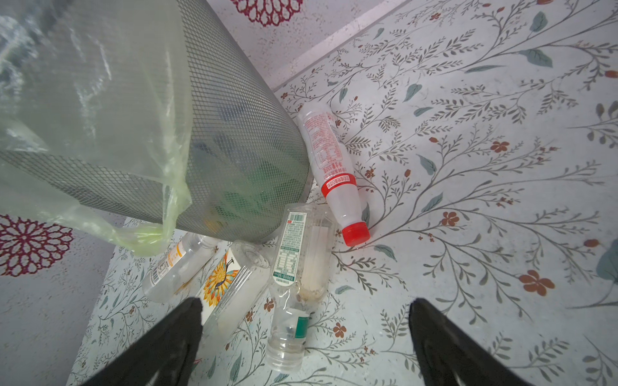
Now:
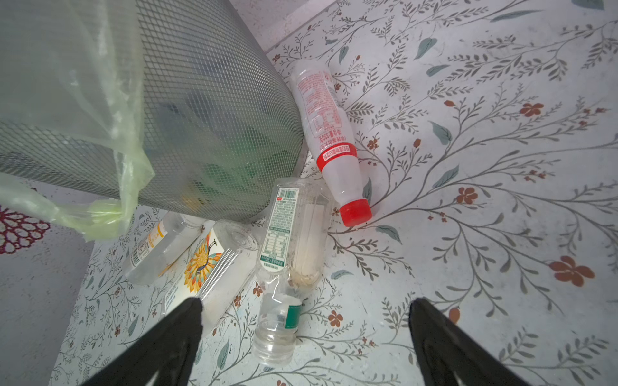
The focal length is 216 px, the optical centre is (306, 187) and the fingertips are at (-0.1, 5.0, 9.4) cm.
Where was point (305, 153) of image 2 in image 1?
[311, 181]
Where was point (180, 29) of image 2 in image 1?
[209, 86]
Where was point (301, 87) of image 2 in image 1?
[307, 125]
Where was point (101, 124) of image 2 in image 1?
[160, 166]
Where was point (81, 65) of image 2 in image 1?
[151, 125]
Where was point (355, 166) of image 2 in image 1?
[355, 193]
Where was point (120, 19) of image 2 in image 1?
[180, 91]
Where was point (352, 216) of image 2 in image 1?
[353, 237]
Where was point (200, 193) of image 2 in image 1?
[220, 217]
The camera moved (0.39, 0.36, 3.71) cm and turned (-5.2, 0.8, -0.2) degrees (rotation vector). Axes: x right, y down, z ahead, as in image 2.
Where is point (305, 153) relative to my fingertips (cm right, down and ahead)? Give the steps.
Same point in image 1: (311, 181)
Lens distortion: small
With the camera's turn undone = (311, 181) rotated by (5.2, -0.8, 0.2) degrees = (308, 161)
Shift in y = 161 - 153 = 8 px, too small to triangulate
Depth by eye ≈ 29.7 cm
Right of the camera ≈ -0.2 cm
Down from the camera ≈ -4.4 cm
From the fingertips = (right, down, depth) - fingertips = (-0.2, -4.4, 29.7) - (-0.1, 5.0, 9.4) = (-0.1, -9.4, 20.3) cm
Between the fingers? no
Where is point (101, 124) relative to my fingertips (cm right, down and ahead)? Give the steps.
Same point in image 1: (160, 166)
Lens distortion: small
With the camera's turn undone = (160, 166) rotated by (5.2, -0.8, 0.2) degrees = (154, 145)
Shift in x = 154 - 101 = 53 px
Pixels from centre = 154 - 306 = -152 px
Depth = (focal length * move right - pixels from centre * move ahead) / shift = (216 * 0.39 - (-152) * 3.71) / 53 = (84.24 - (-563.92)) / 53 = 648.16 / 53 = 12.2 cm
Right of the camera ≈ -11.7 cm
Down from the camera ≈ -3.4 cm
From the fingertips = (right, down, depth) - fingertips = (-11.7, -3.4, 12.2) - (-0.1, 5.0, 9.4) = (-11.6, -8.4, 2.8) cm
Between the fingers? no
